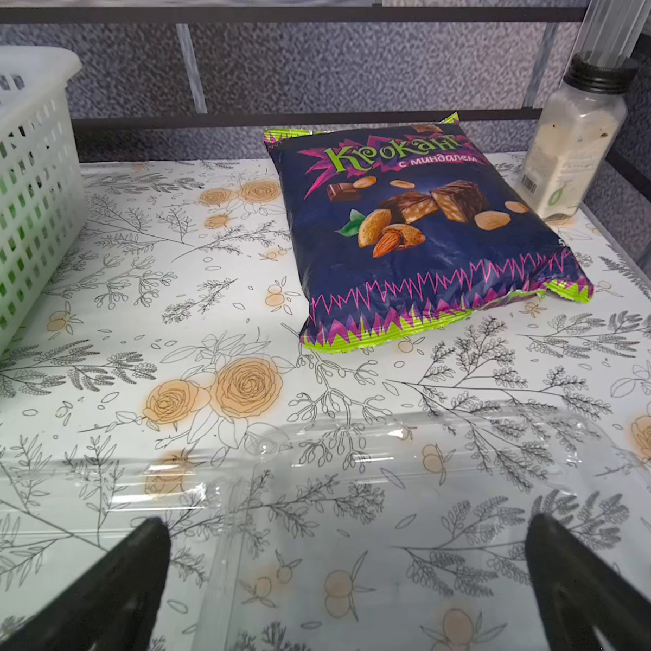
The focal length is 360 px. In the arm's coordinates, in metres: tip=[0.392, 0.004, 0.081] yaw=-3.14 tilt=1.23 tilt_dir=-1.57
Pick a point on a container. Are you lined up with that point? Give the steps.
Container: at (586, 112)
Going straight down, the gripper lands at: (345, 593)
Gap right in the picture ≈ 0.173 m
Gap up in the picture ≈ 0.262 m
Picture right, in the arm's axes = (cos(yaw), sin(yaw)) = (cos(-3.14), sin(-3.14)) = (-1.000, -0.002)
Picture up, in the arm's axes = (-sin(yaw), cos(yaw)) = (0.002, -1.000)
Move = gap right × picture right + gap up × picture up = 0.173 × (-1.000, -0.002) + 0.262 × (0.002, -1.000) = (-0.172, -0.262) m
Target = tip + move = (0.392, 0.004) + (-0.172, -0.262) = (0.220, -0.258) m
Distance to move = √((-0.172)² + (-0.262)²) = 0.313 m
Lined up (within 0.02 m)? 0.313 ≥ 0.02, so no
